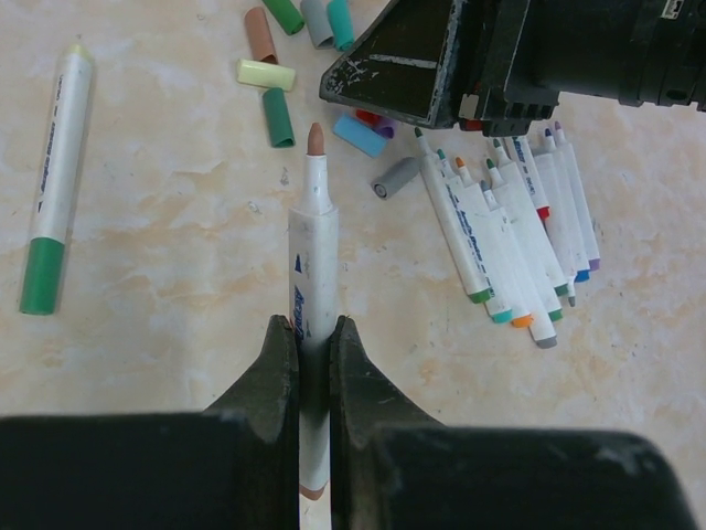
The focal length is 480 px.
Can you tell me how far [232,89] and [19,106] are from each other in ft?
0.33

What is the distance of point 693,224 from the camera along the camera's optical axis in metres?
0.42

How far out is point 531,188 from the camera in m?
0.33

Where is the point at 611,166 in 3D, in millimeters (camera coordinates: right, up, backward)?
(203, 78, -390)

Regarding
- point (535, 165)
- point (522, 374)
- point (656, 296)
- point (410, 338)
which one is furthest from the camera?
point (656, 296)

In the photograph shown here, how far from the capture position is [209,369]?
212 millimetres

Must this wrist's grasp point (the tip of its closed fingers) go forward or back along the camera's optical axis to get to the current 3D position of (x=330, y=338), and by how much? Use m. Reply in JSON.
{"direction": "back", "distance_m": 0.030}

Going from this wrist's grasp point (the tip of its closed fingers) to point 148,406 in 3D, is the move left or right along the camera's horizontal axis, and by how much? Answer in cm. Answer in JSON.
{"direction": "left", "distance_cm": 7.6}

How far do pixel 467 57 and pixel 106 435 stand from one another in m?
0.20

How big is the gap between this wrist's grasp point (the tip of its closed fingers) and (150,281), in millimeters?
100

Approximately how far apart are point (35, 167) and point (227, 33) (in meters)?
0.12

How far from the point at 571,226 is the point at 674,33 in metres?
0.19

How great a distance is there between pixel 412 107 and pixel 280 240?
90 mm

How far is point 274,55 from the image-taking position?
0.836ft

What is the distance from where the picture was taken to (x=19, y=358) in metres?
0.18

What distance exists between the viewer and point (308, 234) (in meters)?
0.11

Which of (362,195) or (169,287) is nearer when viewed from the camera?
(169,287)

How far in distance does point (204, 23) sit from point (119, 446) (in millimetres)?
268

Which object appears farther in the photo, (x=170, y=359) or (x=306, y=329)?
(x=170, y=359)

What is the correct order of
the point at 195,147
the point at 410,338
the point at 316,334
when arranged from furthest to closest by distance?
the point at 410,338
the point at 195,147
the point at 316,334

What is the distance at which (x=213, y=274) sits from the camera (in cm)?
22.2

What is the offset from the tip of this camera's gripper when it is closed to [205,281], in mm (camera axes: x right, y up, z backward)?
(-58, 12, -71)

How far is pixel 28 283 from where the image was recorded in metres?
0.18

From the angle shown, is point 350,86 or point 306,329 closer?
point 306,329

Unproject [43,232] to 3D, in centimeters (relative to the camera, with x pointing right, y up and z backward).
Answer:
(-12.5, 1.3, -18.3)

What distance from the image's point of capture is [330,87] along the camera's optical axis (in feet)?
0.80

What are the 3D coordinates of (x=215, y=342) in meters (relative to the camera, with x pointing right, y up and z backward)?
(-0.064, -0.036, -0.216)
